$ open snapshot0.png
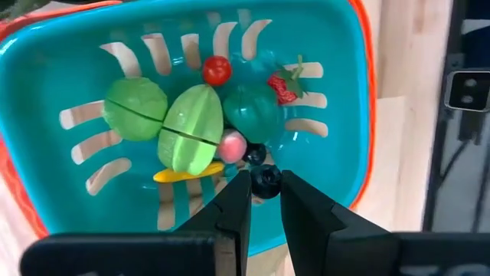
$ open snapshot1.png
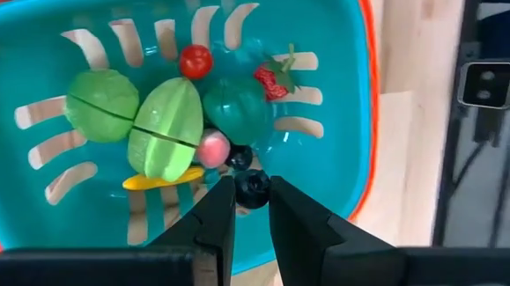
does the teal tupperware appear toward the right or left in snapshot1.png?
left
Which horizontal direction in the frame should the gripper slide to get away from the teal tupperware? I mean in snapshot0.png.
right
